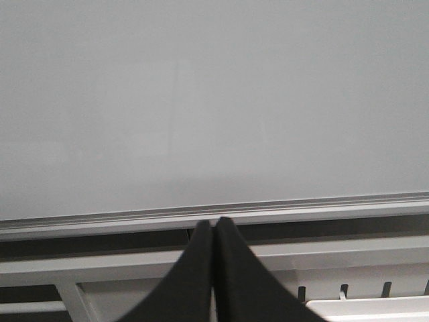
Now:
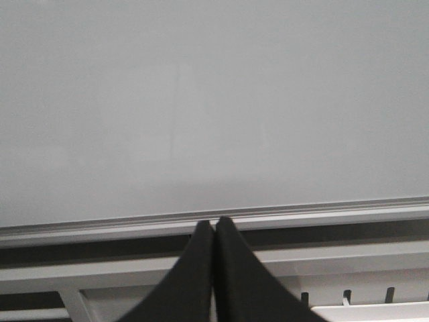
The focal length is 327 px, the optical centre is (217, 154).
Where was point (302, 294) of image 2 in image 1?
[299, 288]
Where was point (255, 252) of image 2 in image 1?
[252, 247]
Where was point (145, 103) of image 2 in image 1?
[144, 96]
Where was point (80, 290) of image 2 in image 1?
[77, 284]
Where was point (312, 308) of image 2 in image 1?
[309, 302]
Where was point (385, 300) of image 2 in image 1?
[382, 295]
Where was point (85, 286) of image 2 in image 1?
[82, 279]
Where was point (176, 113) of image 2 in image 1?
[175, 107]
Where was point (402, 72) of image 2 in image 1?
[405, 67]
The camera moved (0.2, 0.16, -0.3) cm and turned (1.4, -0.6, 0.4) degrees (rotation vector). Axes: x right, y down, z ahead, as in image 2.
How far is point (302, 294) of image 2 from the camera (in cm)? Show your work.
Match in image 1: (299, 288)
Lens distortion: small
Without the rotation = (299, 288) rotated by (-1.4, 0.6, -0.4) degrees = (304, 297)
Shift in y = 297 - 294 = 3 px, too small to triangulate
Estimated depth: about 34.2 cm
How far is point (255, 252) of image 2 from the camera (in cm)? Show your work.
Match in image 1: (252, 247)
Lens distortion: small
Without the rotation = (252, 247) rotated by (-1.4, 0.6, -0.4) degrees = (256, 256)
Shift in y = 256 - 252 = 4 px, too small to triangulate
Estimated depth: about 30.2 cm
